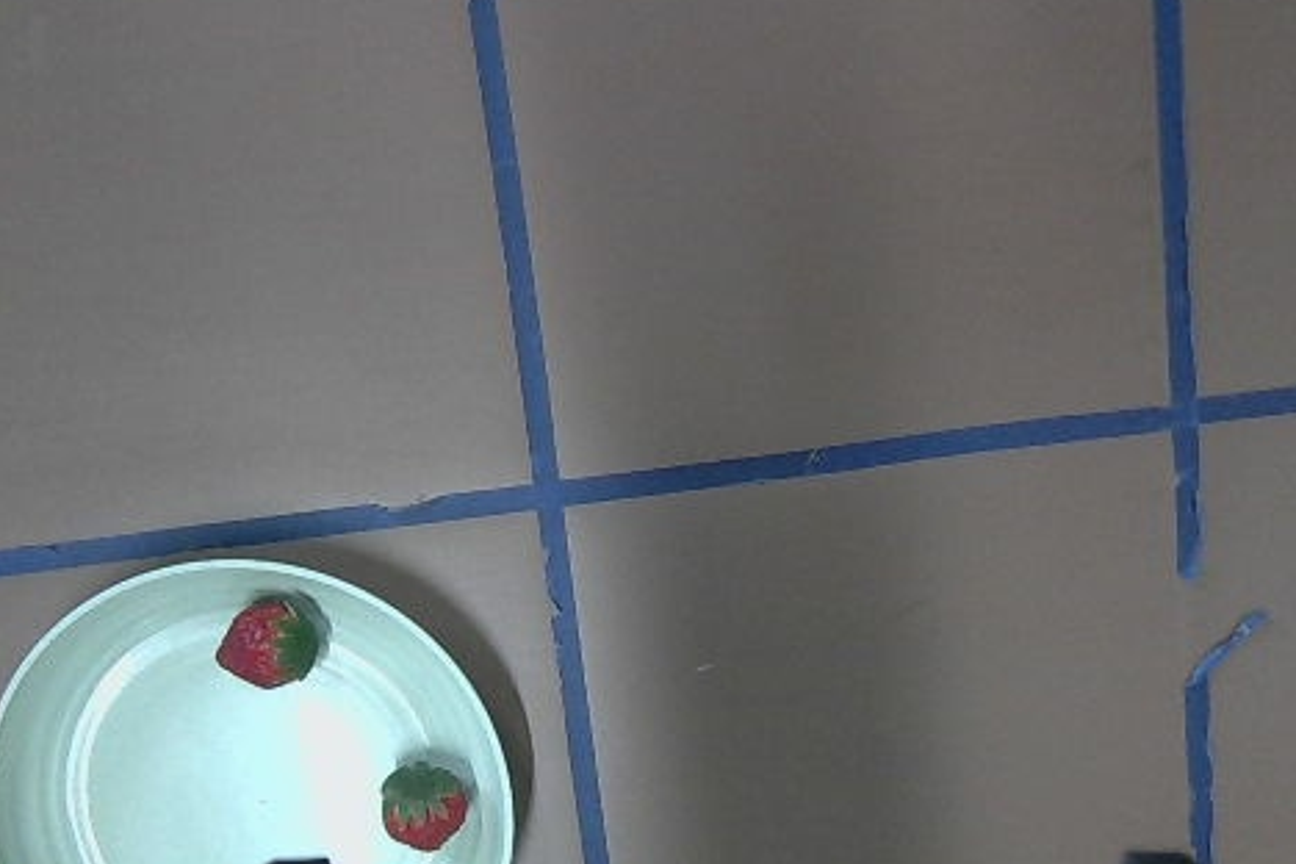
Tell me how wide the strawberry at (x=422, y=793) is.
That'd be about 3.0 cm.
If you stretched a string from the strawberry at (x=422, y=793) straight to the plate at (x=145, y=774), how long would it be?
Straight line: 11.2 cm.
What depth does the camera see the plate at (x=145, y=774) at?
I'd say 49.3 cm.
